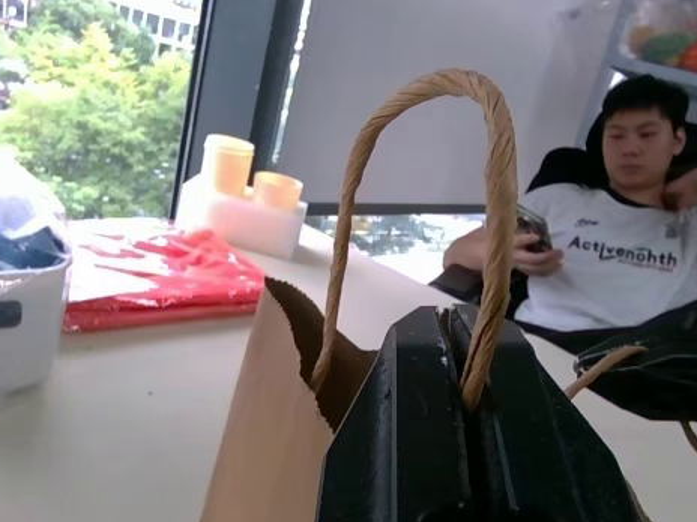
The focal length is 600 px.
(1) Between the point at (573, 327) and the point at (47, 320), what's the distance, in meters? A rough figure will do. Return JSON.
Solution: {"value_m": 0.98}
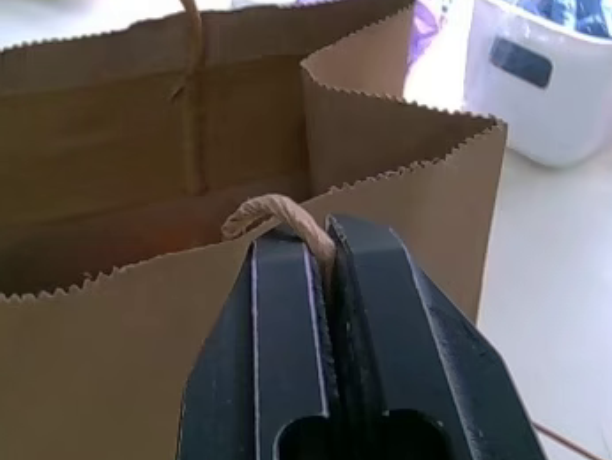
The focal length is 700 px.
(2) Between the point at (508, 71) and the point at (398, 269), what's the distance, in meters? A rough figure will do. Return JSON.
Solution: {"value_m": 0.33}
